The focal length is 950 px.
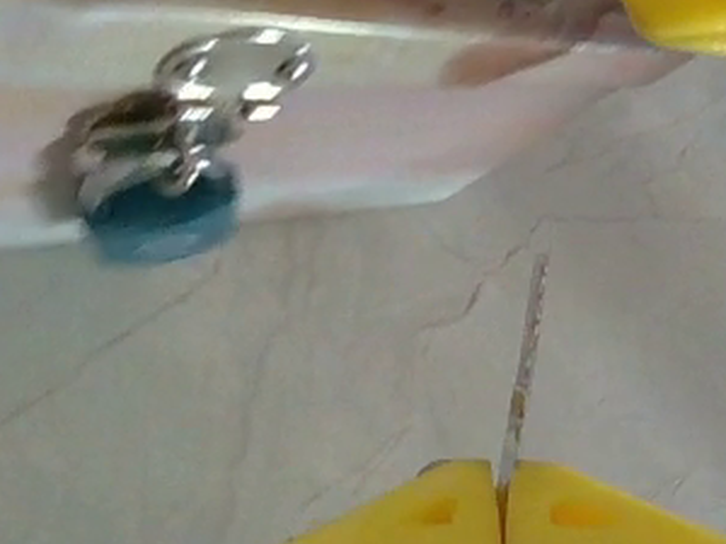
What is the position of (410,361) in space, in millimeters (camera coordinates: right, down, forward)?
(12, 21, 228)

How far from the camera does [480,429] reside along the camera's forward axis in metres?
0.234

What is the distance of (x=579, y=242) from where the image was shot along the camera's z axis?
285 mm

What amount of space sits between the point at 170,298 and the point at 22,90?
8.1cm

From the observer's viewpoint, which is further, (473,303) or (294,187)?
(473,303)

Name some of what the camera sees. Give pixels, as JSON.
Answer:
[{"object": "key", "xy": [523, 356]}]

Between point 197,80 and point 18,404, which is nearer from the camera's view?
point 197,80

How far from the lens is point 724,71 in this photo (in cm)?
39.5

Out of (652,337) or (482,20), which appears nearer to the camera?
(482,20)

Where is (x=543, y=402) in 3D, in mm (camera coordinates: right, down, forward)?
(47, 34, 250)

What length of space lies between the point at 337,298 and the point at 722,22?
5.32 inches

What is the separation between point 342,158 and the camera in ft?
0.620

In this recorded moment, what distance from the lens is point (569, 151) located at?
299 millimetres

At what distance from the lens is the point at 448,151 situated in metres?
0.209

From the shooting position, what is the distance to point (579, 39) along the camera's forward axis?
0.163 meters

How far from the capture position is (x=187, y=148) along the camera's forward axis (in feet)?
0.439

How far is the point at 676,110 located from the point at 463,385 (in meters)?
0.177

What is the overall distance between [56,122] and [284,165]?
5.4 centimetres
